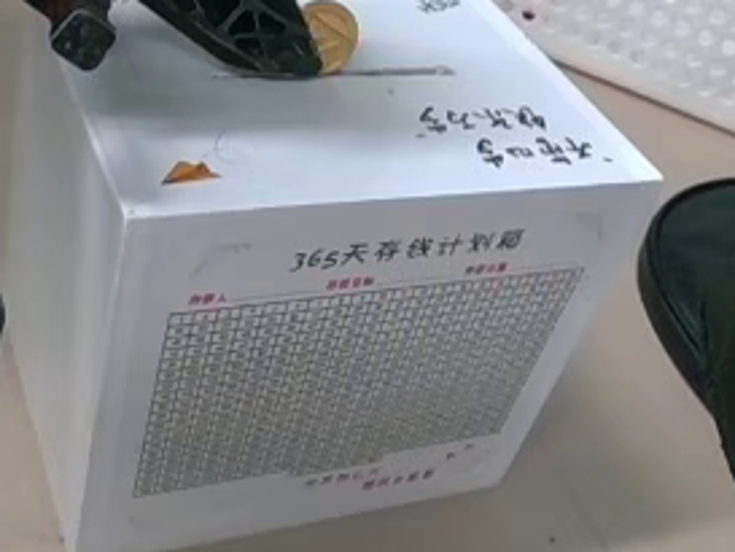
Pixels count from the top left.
The image puts pixel (211, 219) at a depth of 25.3 cm.
Between pixel (459, 367) and pixel (397, 219), the lens is nearest to pixel (397, 219).
The z-distance from the camera to pixel (117, 157) is 25.9 cm.
Pixel (669, 297) is at a depth of 48.7 cm.
Pixel (437, 57) lies at roughly 33.8 cm from the camera.
